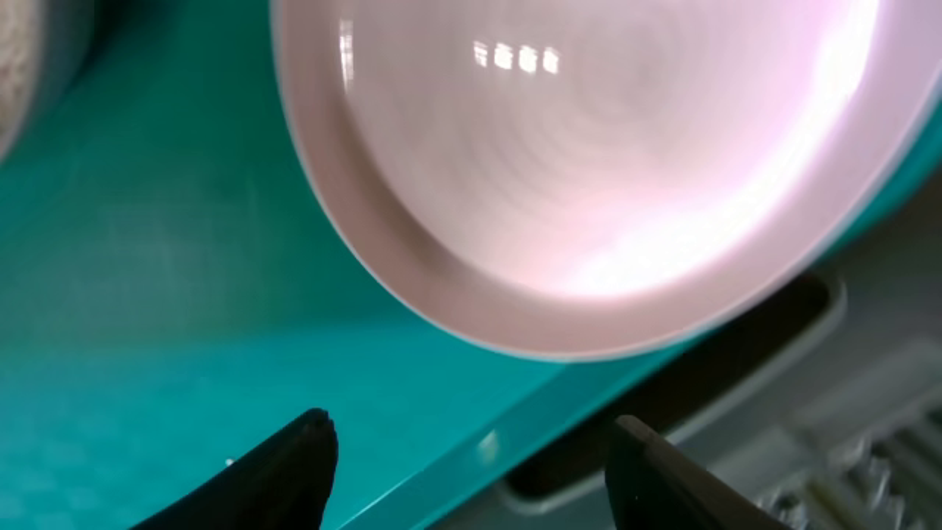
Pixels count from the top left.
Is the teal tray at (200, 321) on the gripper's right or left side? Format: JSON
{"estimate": "left"}
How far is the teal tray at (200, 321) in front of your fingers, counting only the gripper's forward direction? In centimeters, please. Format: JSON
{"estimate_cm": 5.9}
